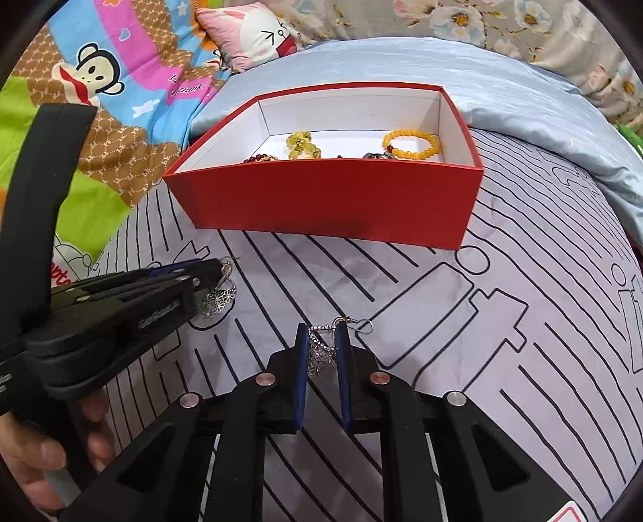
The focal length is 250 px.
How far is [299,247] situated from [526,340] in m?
0.165

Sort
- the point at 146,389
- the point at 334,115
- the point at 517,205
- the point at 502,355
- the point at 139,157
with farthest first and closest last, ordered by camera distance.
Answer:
the point at 139,157 → the point at 334,115 → the point at 517,205 → the point at 146,389 → the point at 502,355

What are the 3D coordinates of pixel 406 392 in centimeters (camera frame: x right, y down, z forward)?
(2.5, 3.7, 6.6)

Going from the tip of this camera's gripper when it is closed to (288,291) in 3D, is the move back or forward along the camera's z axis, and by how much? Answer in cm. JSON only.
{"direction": "forward", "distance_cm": 2.9}

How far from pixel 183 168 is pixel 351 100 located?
7.76 inches

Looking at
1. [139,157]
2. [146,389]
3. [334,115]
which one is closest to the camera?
[146,389]

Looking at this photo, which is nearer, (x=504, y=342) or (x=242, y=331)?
(x=504, y=342)

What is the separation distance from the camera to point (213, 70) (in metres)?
0.463

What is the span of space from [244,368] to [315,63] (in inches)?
26.40

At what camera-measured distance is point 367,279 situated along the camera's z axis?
153mm

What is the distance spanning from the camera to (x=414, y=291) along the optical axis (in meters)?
0.142

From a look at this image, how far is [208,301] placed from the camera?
6.48 inches

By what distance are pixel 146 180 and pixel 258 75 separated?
402mm

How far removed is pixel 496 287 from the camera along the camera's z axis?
0.131 meters

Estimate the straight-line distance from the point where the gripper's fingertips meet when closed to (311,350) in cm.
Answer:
1.2

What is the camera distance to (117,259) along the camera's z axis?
0.221 meters

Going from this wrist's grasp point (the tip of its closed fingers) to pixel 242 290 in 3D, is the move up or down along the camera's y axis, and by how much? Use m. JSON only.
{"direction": "up", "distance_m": 0.022}

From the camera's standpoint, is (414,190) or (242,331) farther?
(242,331)

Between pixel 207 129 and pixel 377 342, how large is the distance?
0.442m

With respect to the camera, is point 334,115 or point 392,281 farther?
point 334,115

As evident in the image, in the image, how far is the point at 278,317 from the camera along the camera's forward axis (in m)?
0.150

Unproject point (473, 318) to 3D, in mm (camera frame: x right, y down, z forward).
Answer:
(88, 28, 125)

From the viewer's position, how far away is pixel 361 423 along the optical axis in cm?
6.0

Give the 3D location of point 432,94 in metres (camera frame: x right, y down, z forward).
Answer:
(0.120, -0.192, 0.202)

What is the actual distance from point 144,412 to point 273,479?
0.106 meters

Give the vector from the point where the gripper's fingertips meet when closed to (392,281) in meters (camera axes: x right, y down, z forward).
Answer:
(0.041, -0.029, 0.019)

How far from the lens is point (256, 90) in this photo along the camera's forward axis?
1.224 feet
